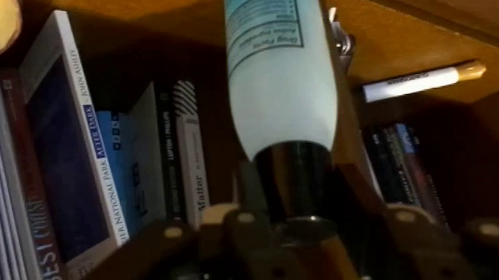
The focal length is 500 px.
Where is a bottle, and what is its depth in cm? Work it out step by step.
Pixel: (280, 68)
Edge pixels: (227, 65), (330, 57)
Size in pixels = √((330 - 227)² + (65 - 57)²) = 103 px
True size ≈ 3.7 cm
Depth = focal length × true size / size in pixels = 500 × 3.7 / 103 = 18.0 cm
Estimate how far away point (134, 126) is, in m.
0.51
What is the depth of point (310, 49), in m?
0.17
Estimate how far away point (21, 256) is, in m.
0.36
